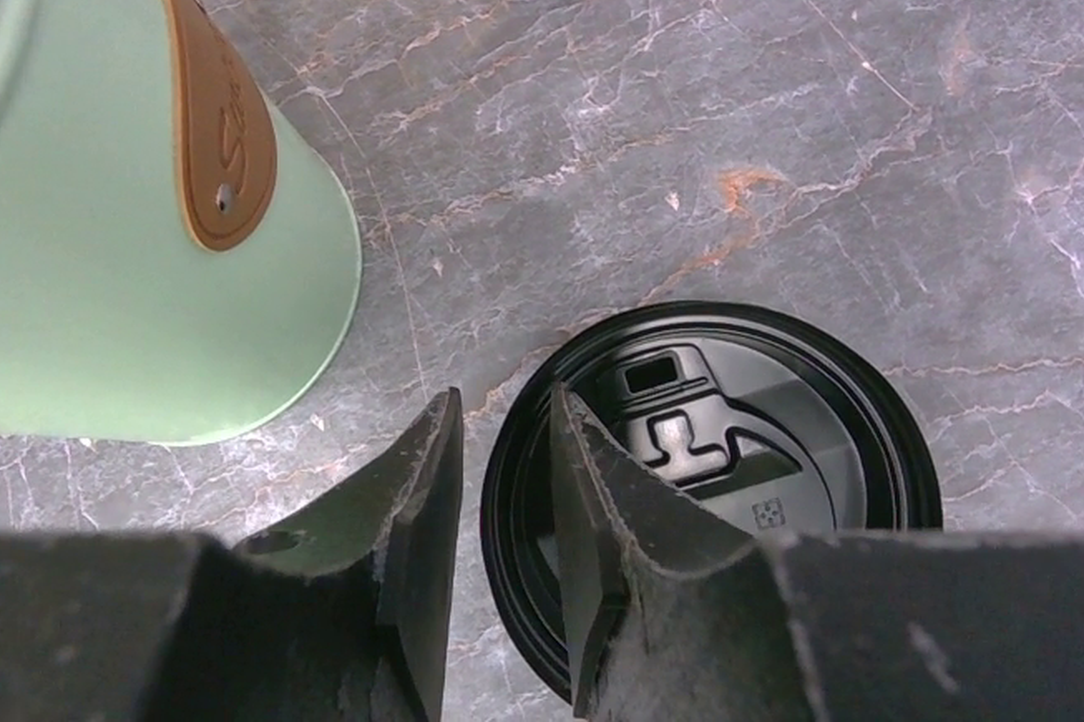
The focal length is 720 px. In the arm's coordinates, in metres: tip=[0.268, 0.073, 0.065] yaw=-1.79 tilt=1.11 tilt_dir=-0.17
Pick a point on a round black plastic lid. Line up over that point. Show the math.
Round black plastic lid: pixel (734, 397)
Where the gripper would land: (517, 418)
Error right in the image ≈ 0.050 m
Error up in the image ≈ 0.004 m
Image right, in the arm's axes = (cos(yaw), sin(yaw)) = (cos(-1.79), sin(-1.79)) = (-0.217, -0.976)
Image up, in the arm's axes = (-sin(yaw), cos(yaw)) = (0.976, -0.217)
Move = error right · image right + error up · image up = 0.050 · (-0.217, -0.976) + 0.004 · (0.976, -0.217) = (-0.007, -0.050) m
New position = tip + move = (0.268, 0.073) + (-0.007, -0.050) = (0.261, 0.023) m
Distance to move = √((-0.007)² + (-0.050)²) = 0.050 m
Already lined up (within 0.02 m)? 0.050 ≥ 0.02, so no
